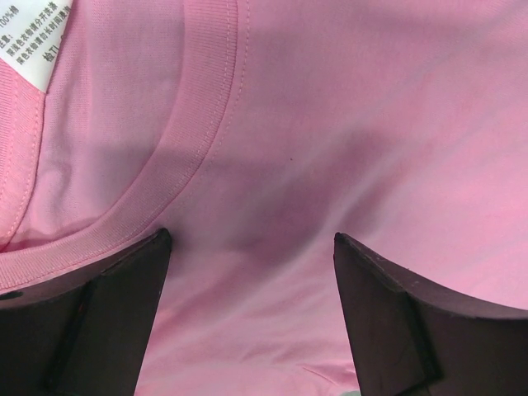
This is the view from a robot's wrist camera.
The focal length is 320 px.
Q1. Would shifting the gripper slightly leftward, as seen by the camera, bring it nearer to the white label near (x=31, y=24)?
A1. yes

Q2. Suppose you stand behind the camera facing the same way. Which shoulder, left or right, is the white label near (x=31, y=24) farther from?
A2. right

